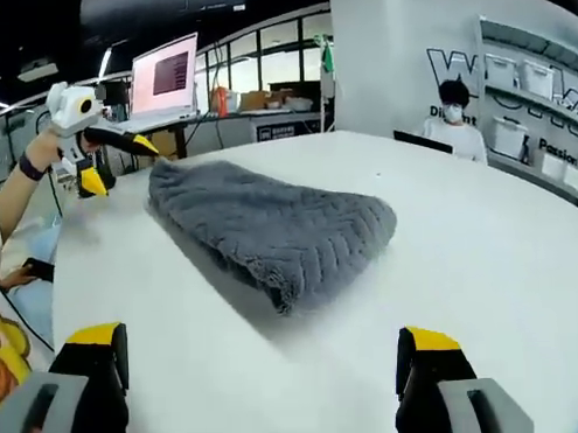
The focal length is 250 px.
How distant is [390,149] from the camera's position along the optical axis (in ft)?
2.57

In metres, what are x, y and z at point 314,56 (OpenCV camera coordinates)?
(0.453, -2.438, 3.182)

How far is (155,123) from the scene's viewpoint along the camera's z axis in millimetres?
525

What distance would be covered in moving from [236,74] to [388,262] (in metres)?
5.25

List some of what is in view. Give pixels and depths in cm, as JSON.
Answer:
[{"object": "towel", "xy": [267, 222], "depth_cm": 24.3}, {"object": "laptop", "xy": [162, 82], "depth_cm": 60.3}]

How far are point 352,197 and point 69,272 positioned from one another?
36.0cm

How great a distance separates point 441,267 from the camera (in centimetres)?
23.3

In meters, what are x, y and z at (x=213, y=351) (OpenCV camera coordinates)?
(-0.053, 0.099, 0.153)

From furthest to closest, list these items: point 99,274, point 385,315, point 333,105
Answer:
point 333,105 > point 99,274 > point 385,315

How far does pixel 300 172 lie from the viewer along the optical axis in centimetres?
53.1

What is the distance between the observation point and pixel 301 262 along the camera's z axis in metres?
0.17

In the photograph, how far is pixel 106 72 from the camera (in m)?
3.70

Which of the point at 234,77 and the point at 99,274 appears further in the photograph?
the point at 234,77

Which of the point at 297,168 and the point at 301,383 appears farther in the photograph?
the point at 297,168

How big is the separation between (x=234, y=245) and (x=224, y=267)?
59 millimetres

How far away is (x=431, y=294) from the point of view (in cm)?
20.0

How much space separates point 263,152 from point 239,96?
8.220 feet

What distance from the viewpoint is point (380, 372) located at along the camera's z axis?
5.37 inches
